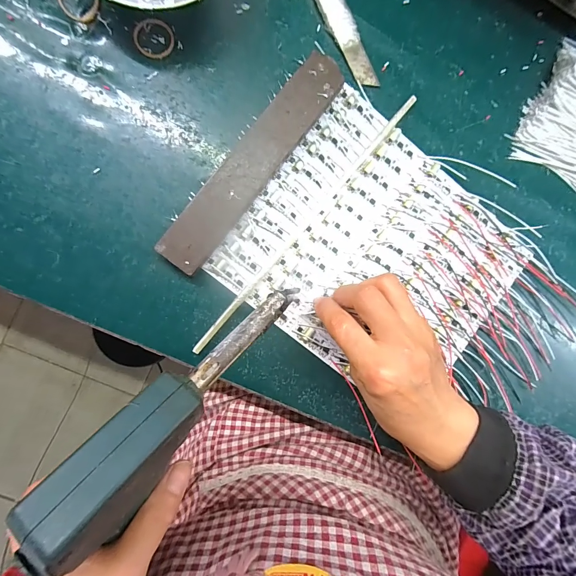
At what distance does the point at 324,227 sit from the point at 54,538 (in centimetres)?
24.0

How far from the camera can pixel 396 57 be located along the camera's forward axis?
276 millimetres

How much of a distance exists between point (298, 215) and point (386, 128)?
0.348 ft

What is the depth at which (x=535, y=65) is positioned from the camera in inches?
11.66

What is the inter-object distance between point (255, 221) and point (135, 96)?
0.434 feet

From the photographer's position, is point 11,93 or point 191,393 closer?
point 191,393

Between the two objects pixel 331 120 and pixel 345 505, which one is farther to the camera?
pixel 345 505

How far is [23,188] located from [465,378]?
393 mm

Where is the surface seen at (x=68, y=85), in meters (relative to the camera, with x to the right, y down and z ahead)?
(-0.165, -0.152, 0.239)

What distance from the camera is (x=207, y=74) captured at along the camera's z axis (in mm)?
254

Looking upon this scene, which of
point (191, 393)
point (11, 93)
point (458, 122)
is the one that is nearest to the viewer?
point (191, 393)

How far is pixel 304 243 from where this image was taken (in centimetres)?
26.8

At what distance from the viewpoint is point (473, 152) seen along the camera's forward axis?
0.953 ft

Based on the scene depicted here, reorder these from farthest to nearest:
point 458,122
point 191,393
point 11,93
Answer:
1. point 458,122
2. point 11,93
3. point 191,393

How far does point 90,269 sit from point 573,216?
43.5cm

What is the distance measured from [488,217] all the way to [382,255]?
0.10 meters

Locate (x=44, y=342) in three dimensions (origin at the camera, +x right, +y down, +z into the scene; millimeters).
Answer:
(-709, 158, 925)

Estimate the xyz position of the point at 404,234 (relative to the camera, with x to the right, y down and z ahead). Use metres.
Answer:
(0.102, -0.047, 0.280)

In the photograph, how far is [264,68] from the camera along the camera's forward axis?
0.854 feet

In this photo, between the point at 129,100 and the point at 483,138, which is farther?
the point at 483,138

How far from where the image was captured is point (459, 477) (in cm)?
22.1

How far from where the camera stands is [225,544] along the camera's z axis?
22.2 centimetres

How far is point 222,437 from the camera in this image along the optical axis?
0.35 m
